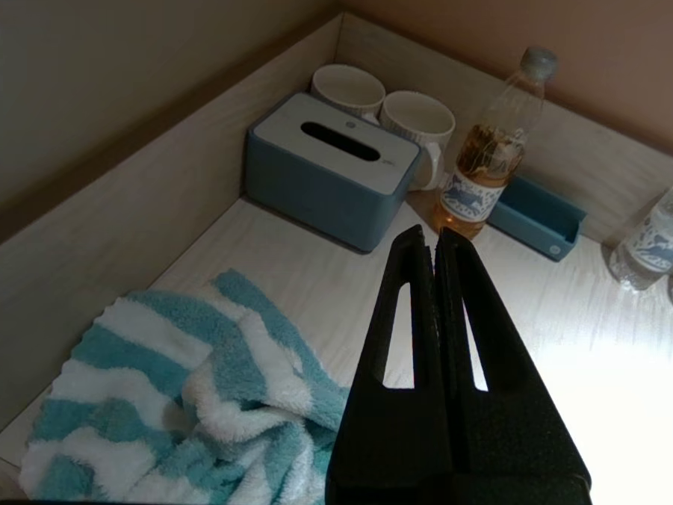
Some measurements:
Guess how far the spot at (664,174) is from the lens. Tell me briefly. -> Estimated at 540 mm.
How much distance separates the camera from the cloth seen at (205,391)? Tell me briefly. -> 326 mm.
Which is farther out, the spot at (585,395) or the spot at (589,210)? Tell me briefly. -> The spot at (589,210), by depth.
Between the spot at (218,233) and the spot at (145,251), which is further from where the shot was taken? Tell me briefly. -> That's the spot at (218,233).
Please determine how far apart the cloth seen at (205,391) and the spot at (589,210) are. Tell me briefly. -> Around 531 mm, point to point.
